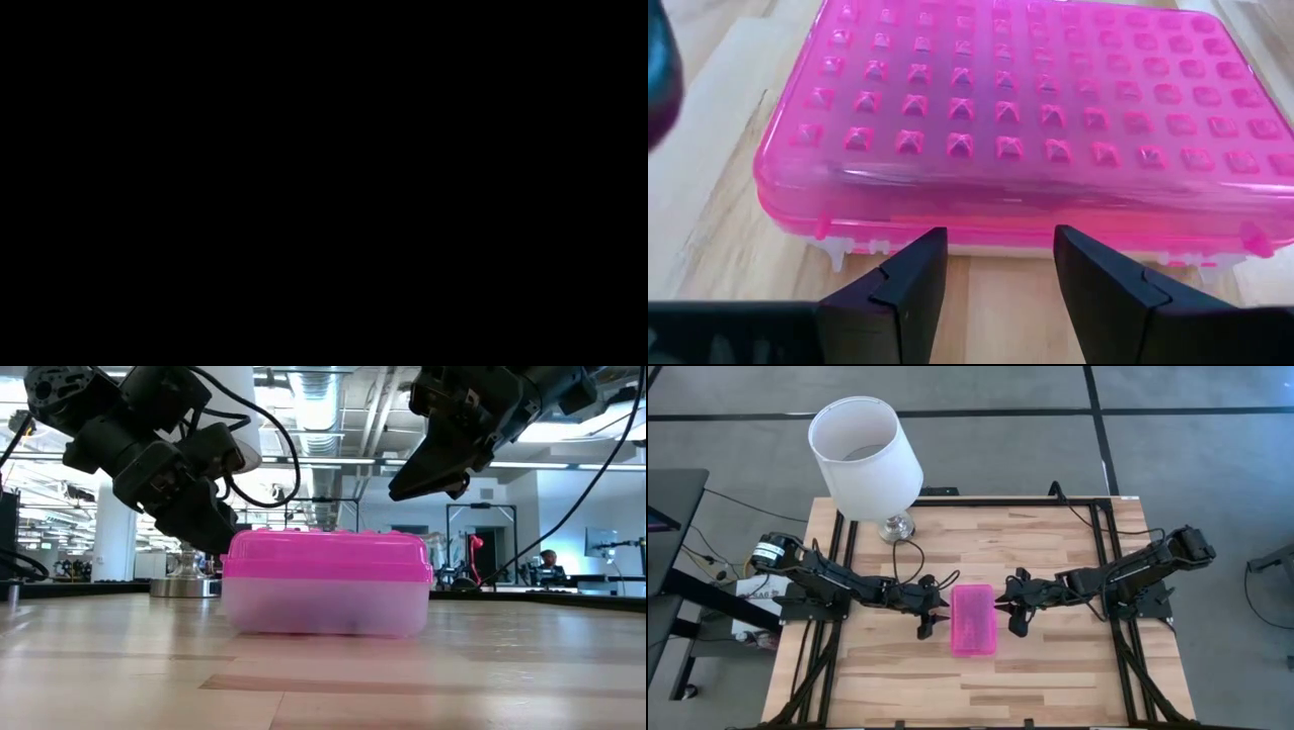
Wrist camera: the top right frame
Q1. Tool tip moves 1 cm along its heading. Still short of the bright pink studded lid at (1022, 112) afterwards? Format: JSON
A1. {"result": true}

